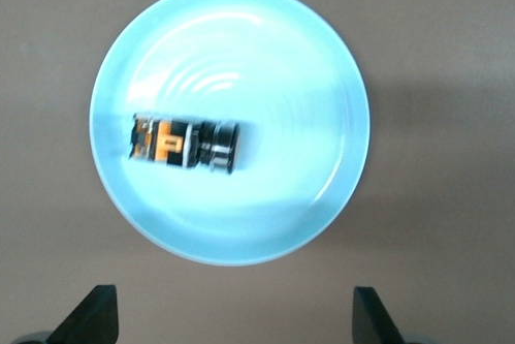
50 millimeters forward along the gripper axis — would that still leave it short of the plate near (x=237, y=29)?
Yes

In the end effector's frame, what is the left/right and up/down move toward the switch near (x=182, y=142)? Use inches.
Move the gripper 1.5 inches to the left and 2.5 inches up.

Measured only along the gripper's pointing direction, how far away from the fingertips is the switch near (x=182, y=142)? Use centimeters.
8.9 centimeters or so.

